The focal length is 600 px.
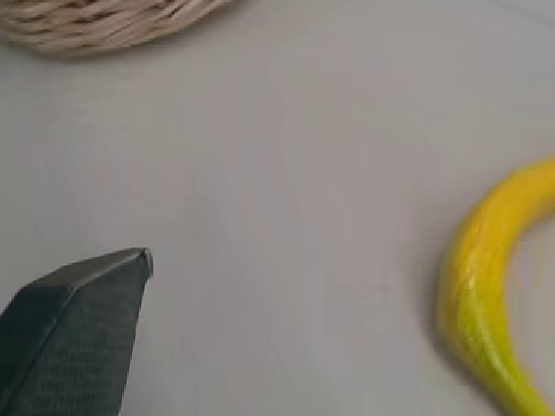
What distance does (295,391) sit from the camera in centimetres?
20.8

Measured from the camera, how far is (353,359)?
0.213 m

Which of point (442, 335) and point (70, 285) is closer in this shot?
point (70, 285)

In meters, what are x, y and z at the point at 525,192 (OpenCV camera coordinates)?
(0.093, -0.006, 0.218)

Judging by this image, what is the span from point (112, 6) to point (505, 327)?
219 mm

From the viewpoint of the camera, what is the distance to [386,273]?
23.1cm

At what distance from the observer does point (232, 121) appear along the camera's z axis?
0.910ft

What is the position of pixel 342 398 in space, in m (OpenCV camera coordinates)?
(0.023, 0.066, 0.206)

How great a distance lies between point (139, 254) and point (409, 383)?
140 millimetres

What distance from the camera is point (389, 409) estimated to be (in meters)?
0.203

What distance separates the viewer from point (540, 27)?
1.020 feet

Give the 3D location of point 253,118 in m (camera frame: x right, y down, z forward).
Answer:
(-0.011, -0.041, 0.278)

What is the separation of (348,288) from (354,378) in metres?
0.036

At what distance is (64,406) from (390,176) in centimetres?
20.6

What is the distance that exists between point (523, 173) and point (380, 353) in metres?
0.089

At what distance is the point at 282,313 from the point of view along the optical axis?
22.4 centimetres

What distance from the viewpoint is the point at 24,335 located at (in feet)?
0.219

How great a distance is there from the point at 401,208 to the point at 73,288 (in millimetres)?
190

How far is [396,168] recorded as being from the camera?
0.854 ft
